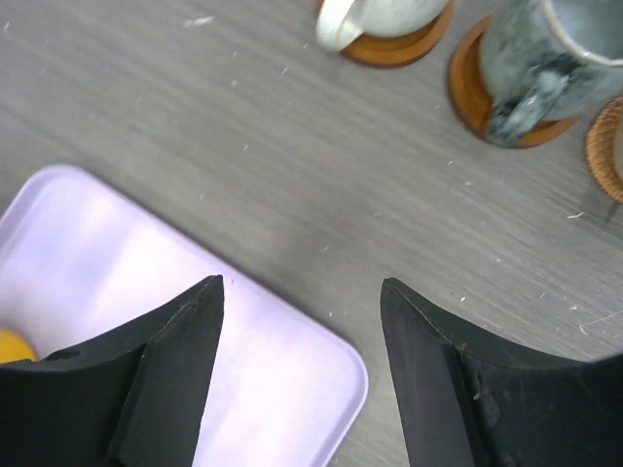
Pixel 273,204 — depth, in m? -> Roughly 0.30 m from the viewpoint.
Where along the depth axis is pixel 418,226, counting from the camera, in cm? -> Maybe 30 cm.
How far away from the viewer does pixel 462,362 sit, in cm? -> Maybe 7 cm.
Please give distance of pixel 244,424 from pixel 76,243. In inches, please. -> Roughly 8 in in a straight line.
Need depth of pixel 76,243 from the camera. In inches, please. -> 12 in or so.
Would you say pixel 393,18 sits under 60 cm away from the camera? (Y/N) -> Y
